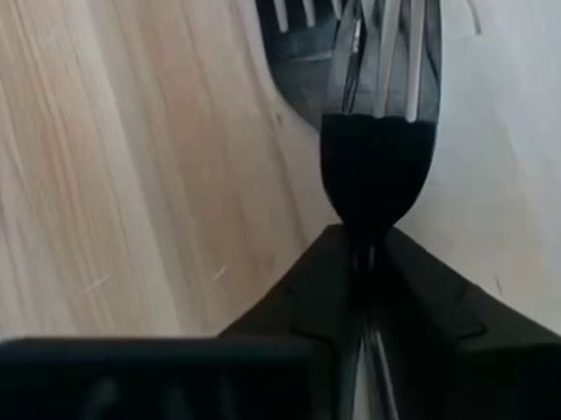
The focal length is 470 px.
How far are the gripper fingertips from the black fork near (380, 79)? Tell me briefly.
I estimate 3.9 cm.
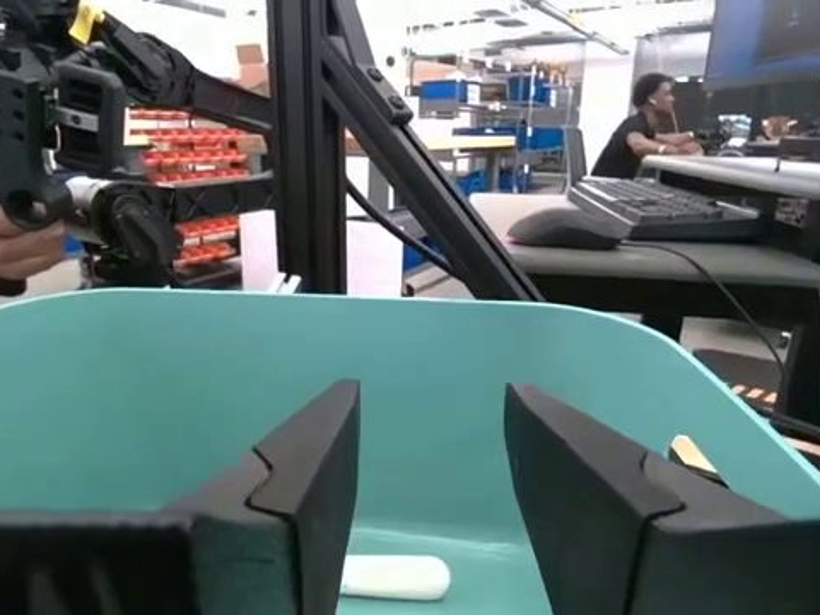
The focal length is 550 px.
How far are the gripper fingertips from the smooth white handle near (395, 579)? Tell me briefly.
I estimate 14.9 cm.
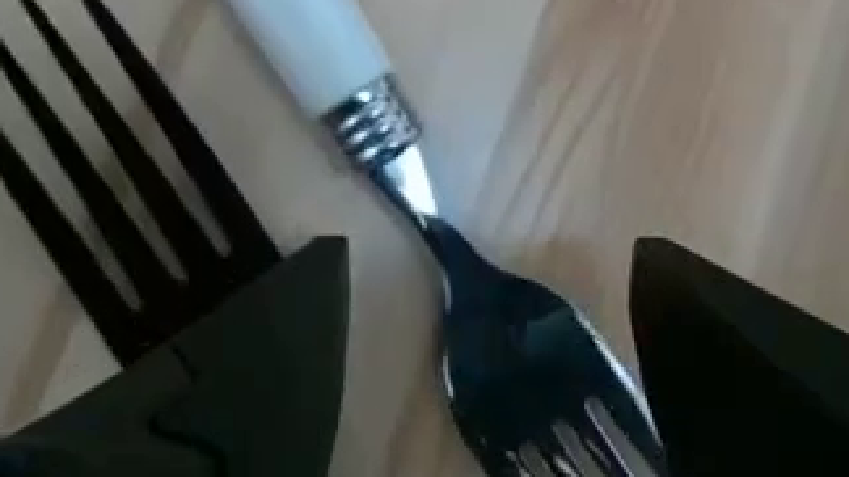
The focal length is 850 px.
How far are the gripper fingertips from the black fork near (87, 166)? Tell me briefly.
I estimate 5.2 cm.
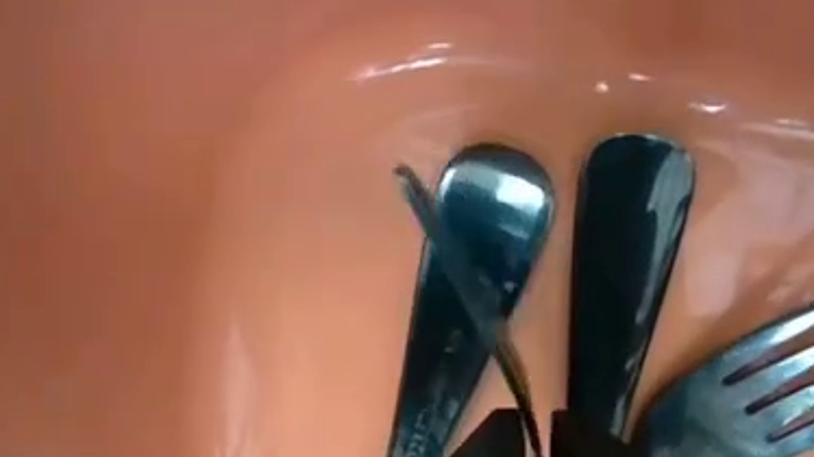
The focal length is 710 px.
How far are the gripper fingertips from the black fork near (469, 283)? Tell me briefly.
I estimate 2.9 cm.
